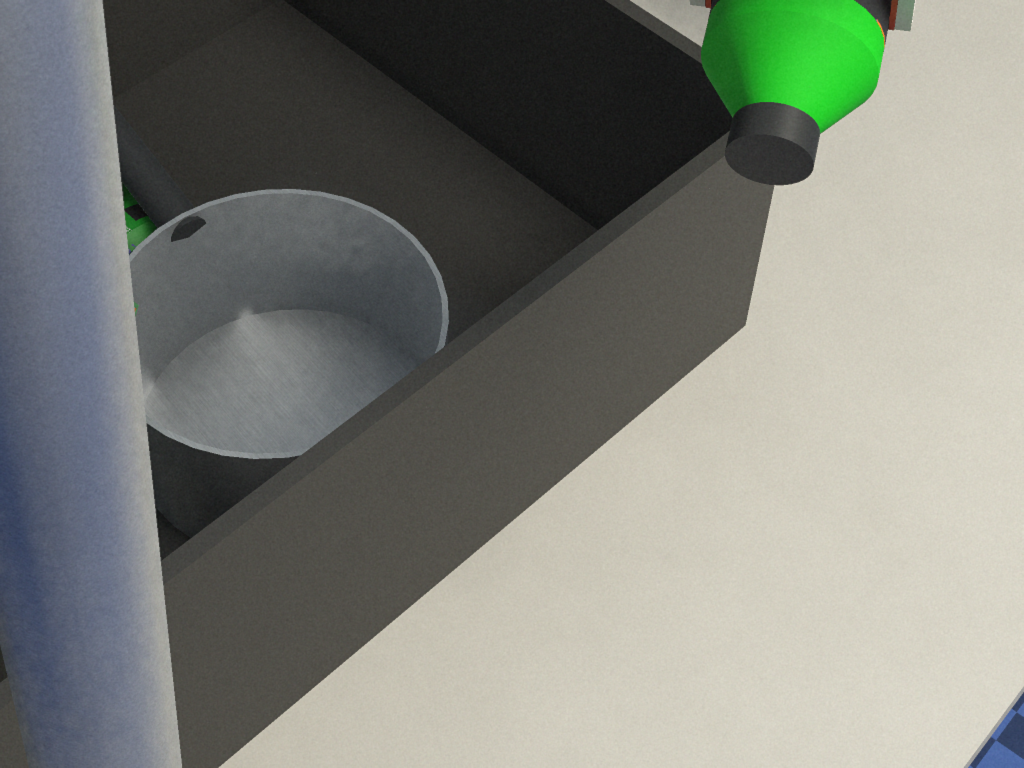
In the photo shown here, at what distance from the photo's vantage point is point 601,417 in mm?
891

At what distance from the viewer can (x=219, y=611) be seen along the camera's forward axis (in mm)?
709

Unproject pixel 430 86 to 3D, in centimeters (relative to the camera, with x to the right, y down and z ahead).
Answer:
(-5.0, -18.2, 104.9)

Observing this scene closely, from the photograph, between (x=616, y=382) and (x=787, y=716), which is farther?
(x=616, y=382)

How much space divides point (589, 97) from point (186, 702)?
1.307ft

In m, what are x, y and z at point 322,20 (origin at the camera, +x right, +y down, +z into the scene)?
(-0.122, -0.234, 1.100)

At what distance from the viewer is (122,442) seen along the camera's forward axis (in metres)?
0.350

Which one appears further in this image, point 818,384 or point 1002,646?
point 818,384

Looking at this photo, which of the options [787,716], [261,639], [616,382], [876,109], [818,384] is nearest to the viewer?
[261,639]

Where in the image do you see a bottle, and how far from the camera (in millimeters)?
(790,76), 564 millimeters

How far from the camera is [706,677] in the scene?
2.734 ft

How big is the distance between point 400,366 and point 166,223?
5.88 inches

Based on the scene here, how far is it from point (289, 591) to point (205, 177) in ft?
1.186

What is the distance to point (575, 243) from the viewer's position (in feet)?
3.275

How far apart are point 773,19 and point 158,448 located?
1.258 feet

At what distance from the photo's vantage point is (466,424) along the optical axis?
2.548 feet

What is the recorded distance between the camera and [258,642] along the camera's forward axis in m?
0.753

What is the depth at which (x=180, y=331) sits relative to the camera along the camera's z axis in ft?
3.035
